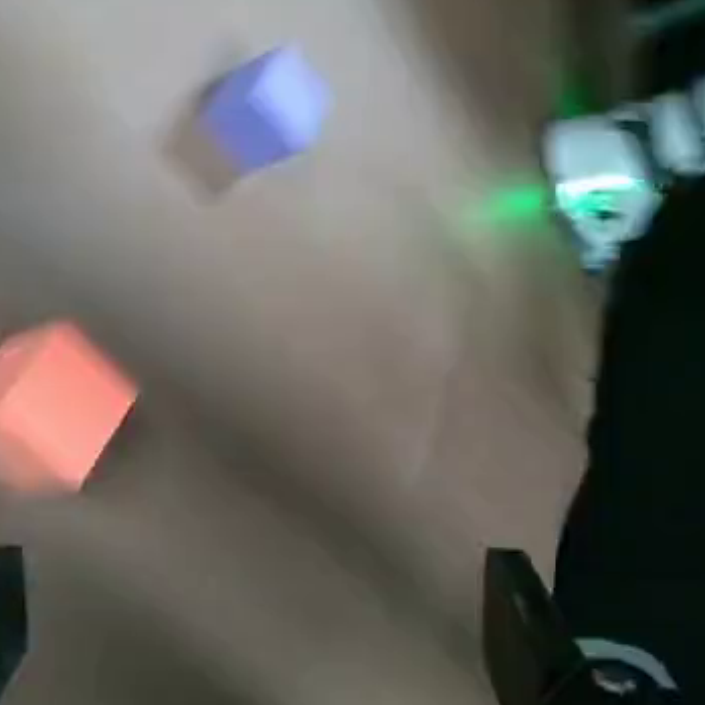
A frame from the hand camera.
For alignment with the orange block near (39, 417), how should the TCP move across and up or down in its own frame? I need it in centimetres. left by 12.6 centimetres, down by 3.4 centimetres
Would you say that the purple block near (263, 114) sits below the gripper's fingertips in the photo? no
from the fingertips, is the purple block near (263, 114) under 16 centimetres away no
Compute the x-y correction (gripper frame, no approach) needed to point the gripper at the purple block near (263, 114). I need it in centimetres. left by 2.0 centimetres, up by 12.6 centimetres
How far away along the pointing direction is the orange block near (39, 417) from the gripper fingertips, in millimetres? 230 millimetres
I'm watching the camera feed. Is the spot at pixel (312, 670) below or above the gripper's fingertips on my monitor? below
